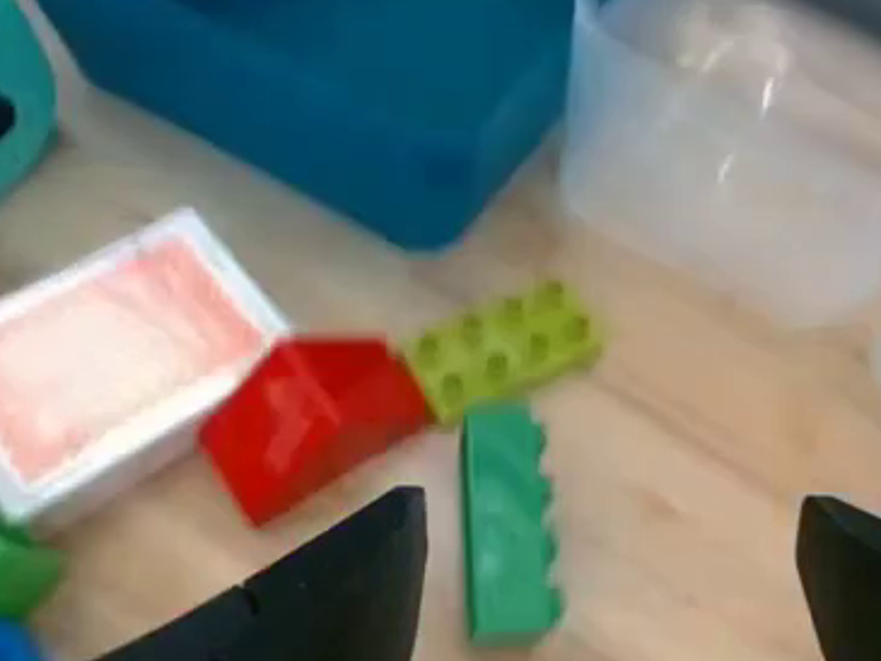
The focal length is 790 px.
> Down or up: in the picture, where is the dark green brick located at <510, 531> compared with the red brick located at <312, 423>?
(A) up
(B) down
(B)
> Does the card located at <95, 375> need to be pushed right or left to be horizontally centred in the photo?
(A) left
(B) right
(B)
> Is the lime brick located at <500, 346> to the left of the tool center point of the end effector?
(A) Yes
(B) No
(A)
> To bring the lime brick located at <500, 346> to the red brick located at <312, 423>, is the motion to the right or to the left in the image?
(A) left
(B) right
(A)
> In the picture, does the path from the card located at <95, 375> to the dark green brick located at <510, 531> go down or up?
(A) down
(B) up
(A)
